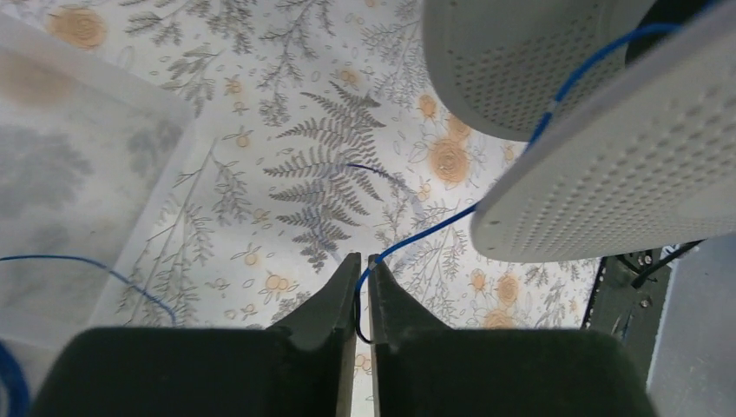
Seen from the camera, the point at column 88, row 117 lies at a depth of 9.5 inches.
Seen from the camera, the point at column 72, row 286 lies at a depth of 9.1 inches.
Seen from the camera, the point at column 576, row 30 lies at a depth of 4.5 inches.
